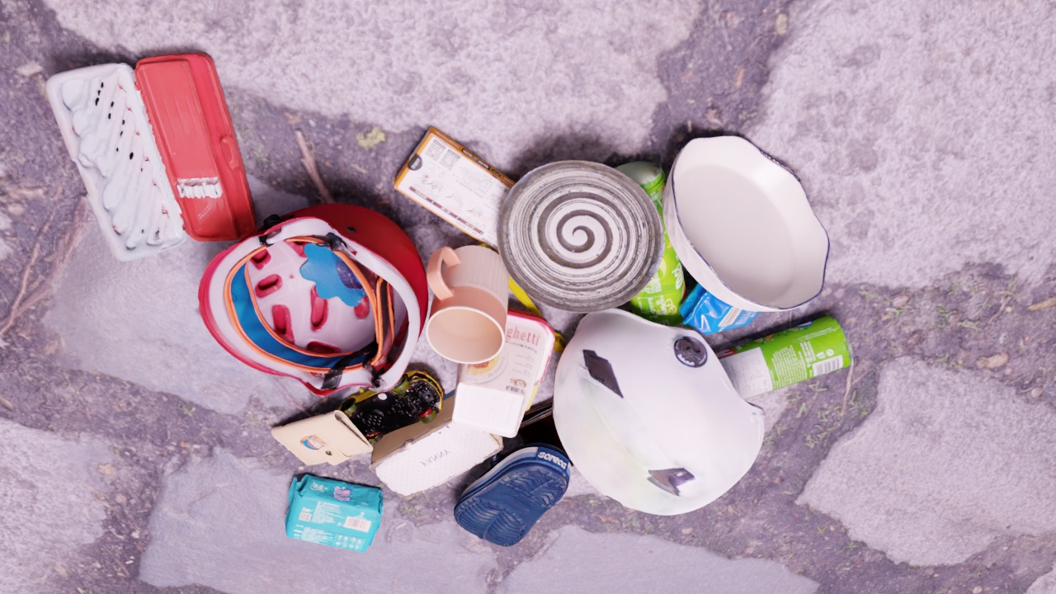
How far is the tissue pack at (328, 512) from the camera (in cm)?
105.3
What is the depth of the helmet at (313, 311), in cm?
82.1
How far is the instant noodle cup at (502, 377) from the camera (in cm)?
88.4
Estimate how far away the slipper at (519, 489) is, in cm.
101.7
